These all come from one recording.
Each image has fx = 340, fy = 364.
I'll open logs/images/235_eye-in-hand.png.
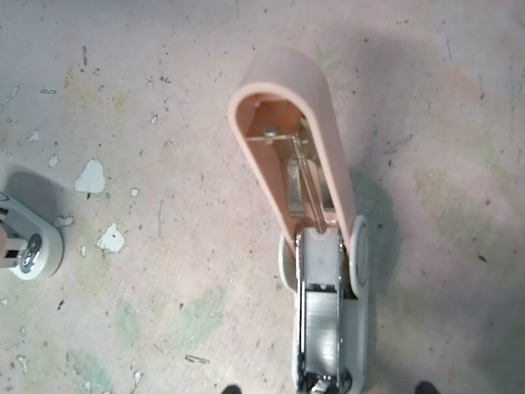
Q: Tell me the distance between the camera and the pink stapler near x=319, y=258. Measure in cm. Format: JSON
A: {"answer_cm": 11.6}
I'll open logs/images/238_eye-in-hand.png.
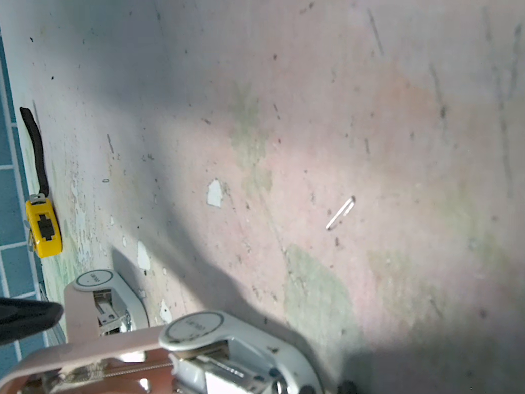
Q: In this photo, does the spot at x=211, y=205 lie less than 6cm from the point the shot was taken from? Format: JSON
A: {"answer": false}
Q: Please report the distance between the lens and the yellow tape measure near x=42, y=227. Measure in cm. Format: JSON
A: {"answer_cm": 41.9}
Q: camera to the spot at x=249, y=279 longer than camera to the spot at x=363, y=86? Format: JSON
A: {"answer": true}
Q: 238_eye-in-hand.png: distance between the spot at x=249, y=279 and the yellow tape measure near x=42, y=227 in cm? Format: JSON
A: {"answer_cm": 37.2}
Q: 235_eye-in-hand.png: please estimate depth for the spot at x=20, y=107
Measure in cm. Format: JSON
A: {"answer_cm": 23.7}
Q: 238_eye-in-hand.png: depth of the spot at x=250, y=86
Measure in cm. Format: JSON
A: {"answer_cm": 10.9}
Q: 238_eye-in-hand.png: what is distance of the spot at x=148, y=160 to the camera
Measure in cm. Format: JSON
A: {"answer_cm": 18.5}
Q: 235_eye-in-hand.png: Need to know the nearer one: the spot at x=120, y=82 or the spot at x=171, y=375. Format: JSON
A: {"answer": "spot at x=171, y=375"}
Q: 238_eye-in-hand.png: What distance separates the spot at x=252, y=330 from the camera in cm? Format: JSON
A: {"answer_cm": 12.1}
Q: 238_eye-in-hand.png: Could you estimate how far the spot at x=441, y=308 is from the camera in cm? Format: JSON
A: {"answer_cm": 6.6}
